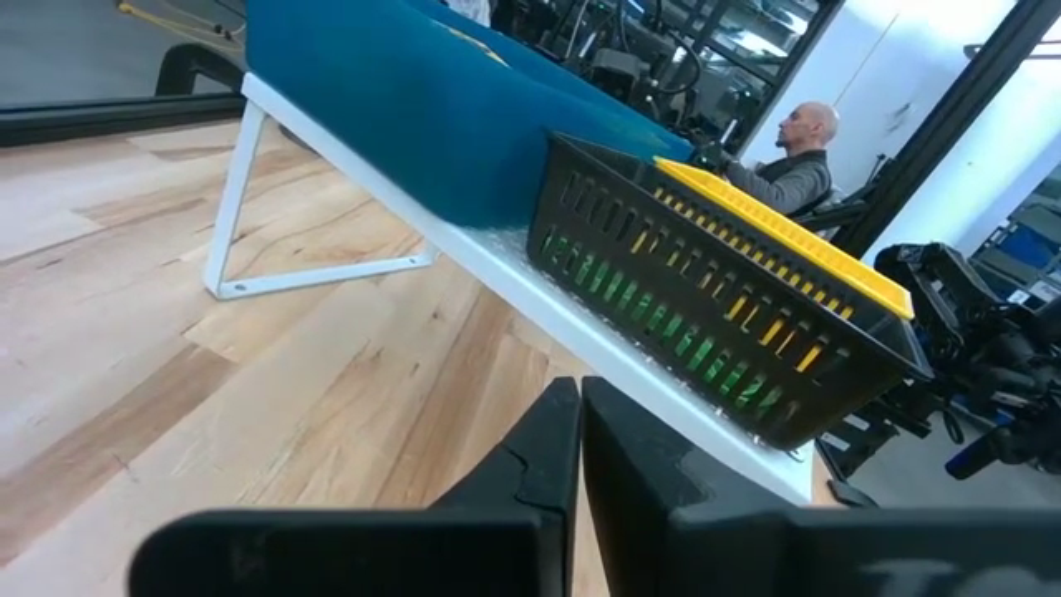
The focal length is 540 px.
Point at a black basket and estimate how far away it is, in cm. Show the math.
Location: (786, 364)
Edge pixels: (540, 195), (866, 400)
Apparent span = sqrt((866 - 540)^2 + (400 - 195)^2) = 385 px
True span: about 13.6 cm
Depth = focal length * true span / apparent span = 540 * 13.6 / 385 = 19.1 cm
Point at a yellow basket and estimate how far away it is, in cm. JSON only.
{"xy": [879, 289], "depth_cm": 26.8}
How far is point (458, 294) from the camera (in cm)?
48.0
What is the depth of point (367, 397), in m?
0.322
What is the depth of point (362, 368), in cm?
34.1
